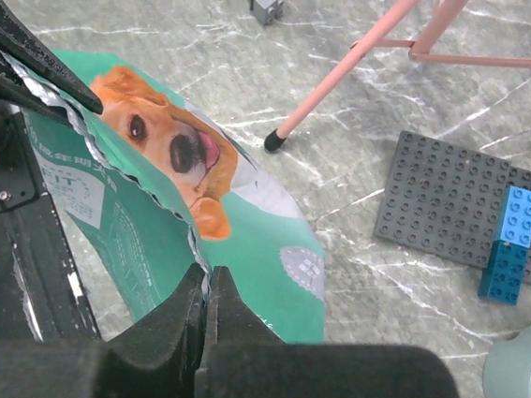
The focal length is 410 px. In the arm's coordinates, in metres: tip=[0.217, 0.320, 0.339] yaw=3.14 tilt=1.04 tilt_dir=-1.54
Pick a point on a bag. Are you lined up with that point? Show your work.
Bag: at (171, 200)
Where the gripper would land if lowered straight down: (240, 285)
Error right in the picture ~ -0.014 m
Error up in the picture ~ 0.025 m
Picture right, in the arm's axes = (cos(yaw), sin(yaw)) = (cos(3.14), sin(3.14)) = (-1.000, 0.002)
Picture up, in the arm's axes = (-sin(yaw), cos(yaw)) = (-0.002, -1.000)
Move = error right * picture right + error up * picture up = -0.014 * (-1.000, 0.002) + 0.025 * (-0.002, -1.000) = (0.014, -0.025) m
New position = tip + move = (0.217, 0.320) + (0.014, -0.025) = (0.231, 0.295) m
Distance to move = sqrt(0.014**2 + (-0.025)**2) = 0.029 m
Lined up (within 0.02 m)? 0.029 >= 0.02, so no
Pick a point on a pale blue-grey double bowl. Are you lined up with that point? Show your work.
Pale blue-grey double bowl: at (519, 355)
Where the gripper would land if lowered straight down: (240, 285)
Error right in the picture ~ 0.289 m
Error up in the picture ~ -0.074 m
Picture right, in the arm's axes = (cos(yaw), sin(yaw)) = (cos(3.14), sin(3.14)) = (-1.000, 0.002)
Picture up, in the arm's axes = (-sin(yaw), cos(yaw)) = (-0.002, -1.000)
Move = error right * picture right + error up * picture up = 0.289 * (-1.000, 0.002) + (-0.074) * (-0.002, -1.000) = (-0.289, 0.075) m
New position = tip + move = (0.217, 0.320) + (-0.289, 0.075) = (-0.072, 0.395) m
Distance to move = sqrt((-0.289)**2 + 0.075**2) = 0.299 m
Lined up (within 0.02 m)? 0.299 >= 0.02, so no
